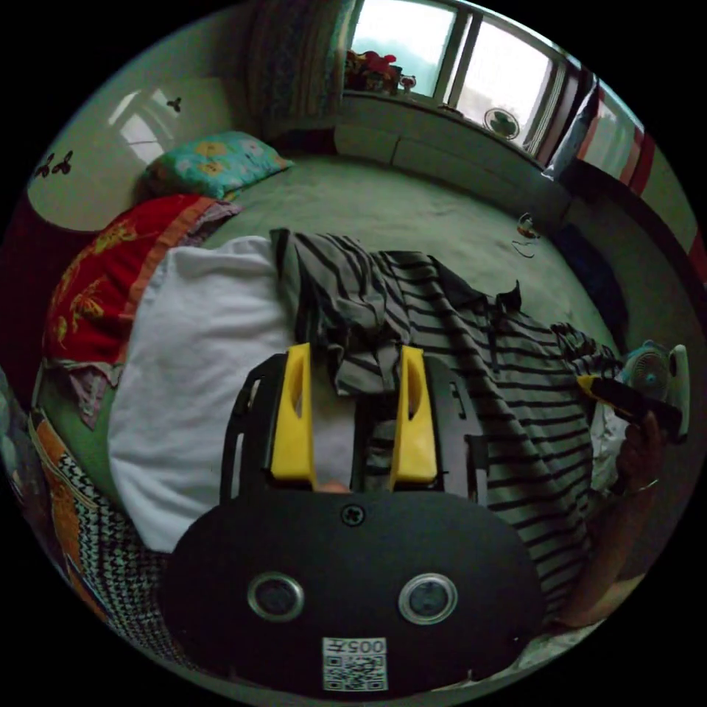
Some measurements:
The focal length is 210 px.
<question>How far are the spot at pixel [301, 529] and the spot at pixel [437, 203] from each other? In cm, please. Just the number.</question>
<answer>99.6</answer>
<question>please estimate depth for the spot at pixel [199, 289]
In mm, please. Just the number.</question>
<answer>182</answer>
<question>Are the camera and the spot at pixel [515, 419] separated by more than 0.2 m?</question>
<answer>yes</answer>
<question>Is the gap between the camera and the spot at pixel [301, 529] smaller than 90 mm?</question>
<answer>yes</answer>
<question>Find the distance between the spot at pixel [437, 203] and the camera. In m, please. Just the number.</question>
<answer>0.676</answer>
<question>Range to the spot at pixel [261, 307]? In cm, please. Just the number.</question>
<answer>20.0</answer>
